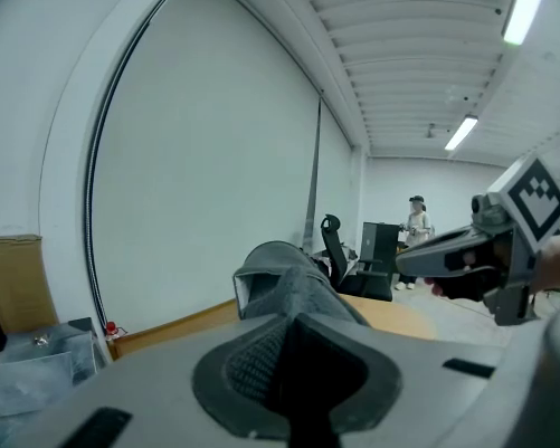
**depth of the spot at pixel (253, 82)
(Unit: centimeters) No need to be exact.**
I'd estimate 91 centimeters.

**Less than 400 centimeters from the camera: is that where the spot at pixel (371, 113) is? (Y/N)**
Y

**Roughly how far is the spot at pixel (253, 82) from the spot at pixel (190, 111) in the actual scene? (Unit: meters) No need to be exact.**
0.55 meters or so.

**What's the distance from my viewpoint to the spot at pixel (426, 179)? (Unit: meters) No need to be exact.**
Maybe 3.17 meters.

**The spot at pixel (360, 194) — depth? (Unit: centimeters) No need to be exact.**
315 centimeters.

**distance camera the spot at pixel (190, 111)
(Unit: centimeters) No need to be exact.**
Somewhere near 63 centimeters.

